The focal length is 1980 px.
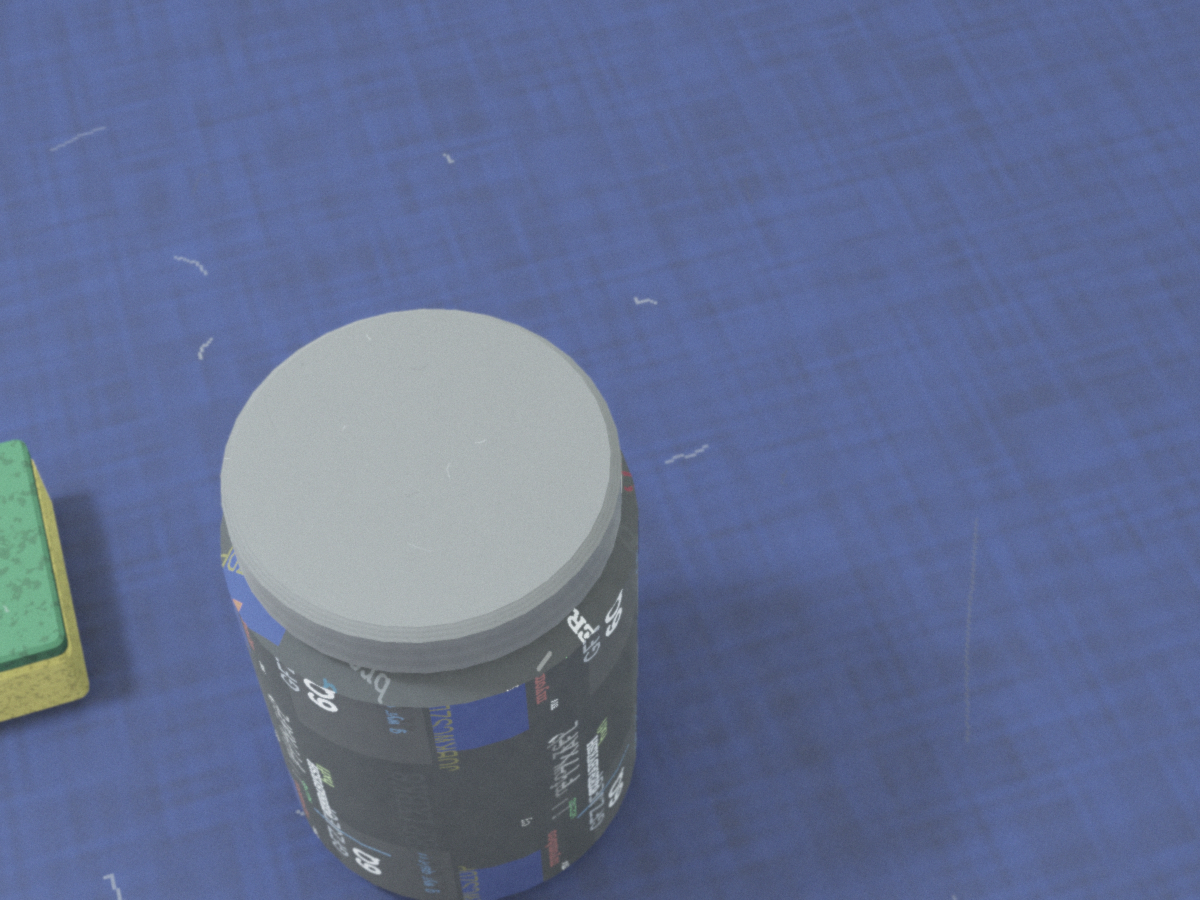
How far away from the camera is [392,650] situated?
33.9 cm

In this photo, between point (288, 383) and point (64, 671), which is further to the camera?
point (64, 671)

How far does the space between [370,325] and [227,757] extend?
130mm

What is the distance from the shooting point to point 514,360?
14.47 inches

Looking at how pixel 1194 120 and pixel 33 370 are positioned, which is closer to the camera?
pixel 33 370

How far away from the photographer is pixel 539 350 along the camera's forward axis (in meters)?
0.369

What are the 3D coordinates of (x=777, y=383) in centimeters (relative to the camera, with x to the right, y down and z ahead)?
(4.6, -1.7, 51.0)

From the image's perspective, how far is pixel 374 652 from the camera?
0.341m

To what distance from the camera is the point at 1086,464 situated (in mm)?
495

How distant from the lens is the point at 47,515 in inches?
18.62

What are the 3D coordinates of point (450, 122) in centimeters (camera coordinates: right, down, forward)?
(-4.3, -9.3, 56.4)

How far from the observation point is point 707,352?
0.516 m

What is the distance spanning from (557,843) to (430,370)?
112mm

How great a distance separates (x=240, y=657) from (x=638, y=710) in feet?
0.311

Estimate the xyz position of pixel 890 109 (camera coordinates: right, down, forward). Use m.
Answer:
(0.083, -0.097, 0.564)

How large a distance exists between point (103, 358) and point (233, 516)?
0.603 ft

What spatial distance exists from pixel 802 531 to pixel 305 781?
0.473 feet

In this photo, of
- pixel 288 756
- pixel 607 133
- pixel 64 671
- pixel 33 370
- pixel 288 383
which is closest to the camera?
pixel 288 383

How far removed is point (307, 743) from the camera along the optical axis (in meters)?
0.382

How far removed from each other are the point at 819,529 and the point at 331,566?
0.572 feet

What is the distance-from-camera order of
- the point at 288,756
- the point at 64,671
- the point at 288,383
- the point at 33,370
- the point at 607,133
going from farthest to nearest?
the point at 607,133
the point at 33,370
the point at 64,671
the point at 288,756
the point at 288,383

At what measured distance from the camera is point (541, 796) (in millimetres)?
393

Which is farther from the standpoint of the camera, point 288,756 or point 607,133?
point 607,133
